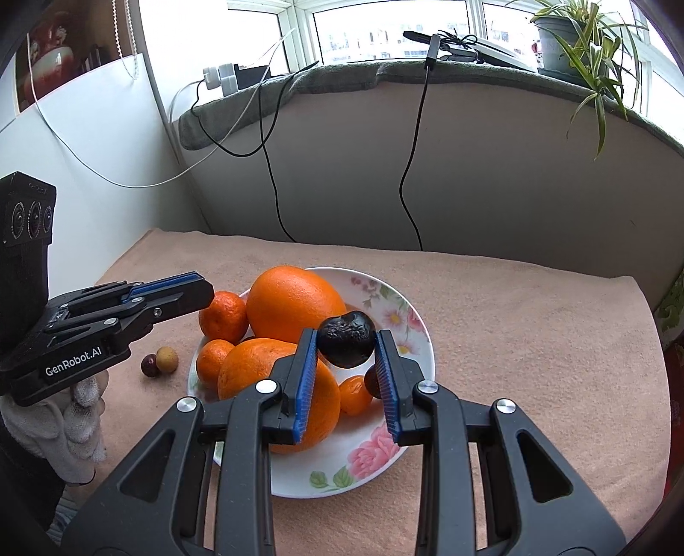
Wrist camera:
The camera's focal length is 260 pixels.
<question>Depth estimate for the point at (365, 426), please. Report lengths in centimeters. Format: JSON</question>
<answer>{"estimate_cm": 14.4}</answer>
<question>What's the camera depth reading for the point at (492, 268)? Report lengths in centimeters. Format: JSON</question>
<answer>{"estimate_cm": 23.5}</answer>
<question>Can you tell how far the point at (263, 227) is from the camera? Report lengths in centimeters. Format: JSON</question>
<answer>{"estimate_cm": 51.9}</answer>
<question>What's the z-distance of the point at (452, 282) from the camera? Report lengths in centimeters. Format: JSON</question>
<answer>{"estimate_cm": 23.3}</answer>
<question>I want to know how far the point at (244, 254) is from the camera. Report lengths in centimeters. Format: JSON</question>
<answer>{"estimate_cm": 31.8}</answer>
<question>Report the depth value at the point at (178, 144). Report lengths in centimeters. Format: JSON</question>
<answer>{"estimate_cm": 45.1}</answer>
